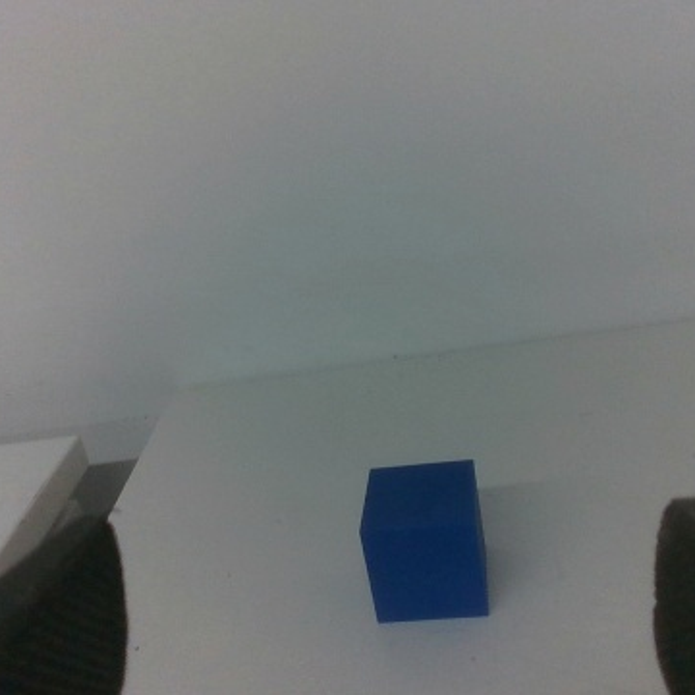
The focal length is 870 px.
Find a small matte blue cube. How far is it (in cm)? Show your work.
Pixel: (423, 541)
Edges: (416, 466), (429, 618)
Size in the image = √((429 - 416)² + (618 - 466)²) = 153 px
Real size ≈ 6.8 cm
Distance from the camera = focal length × real size / size in the image = 870 × 6.8 / 153 = 38.7 cm
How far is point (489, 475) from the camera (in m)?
0.488
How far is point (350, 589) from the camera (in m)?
0.422
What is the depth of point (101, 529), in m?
0.112
